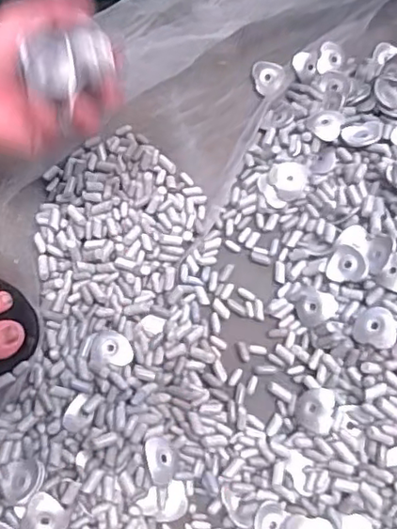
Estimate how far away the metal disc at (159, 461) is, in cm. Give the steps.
Edges: (155, 436), (165, 485)
Physical size ≈ 4.1 cm
Apparent size = √((165 − 155)² + (485 − 436)²) = 50 px
Focal length ≈ 590 px
Distance = focal length × physical size / apparent size = 590 × 4.1 / 50 = 48.4 cm
